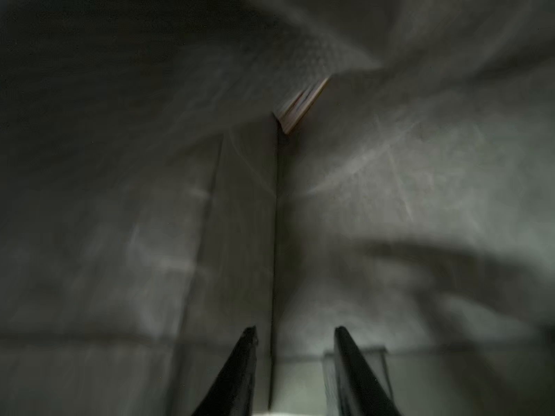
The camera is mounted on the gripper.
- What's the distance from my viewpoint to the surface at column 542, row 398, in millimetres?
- The surface at column 542, row 398 sits about 80 millimetres away.
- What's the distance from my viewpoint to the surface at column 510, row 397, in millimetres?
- The surface at column 510, row 397 sits about 86 millimetres away.
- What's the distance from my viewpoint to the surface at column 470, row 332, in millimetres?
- The surface at column 470, row 332 sits about 100 millimetres away.
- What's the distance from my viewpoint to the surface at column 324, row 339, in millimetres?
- The surface at column 324, row 339 sits about 154 millimetres away.
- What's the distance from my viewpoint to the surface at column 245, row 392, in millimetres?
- The surface at column 245, row 392 sits about 78 millimetres away.
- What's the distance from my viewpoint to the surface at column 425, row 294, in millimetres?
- The surface at column 425, row 294 sits about 116 millimetres away.
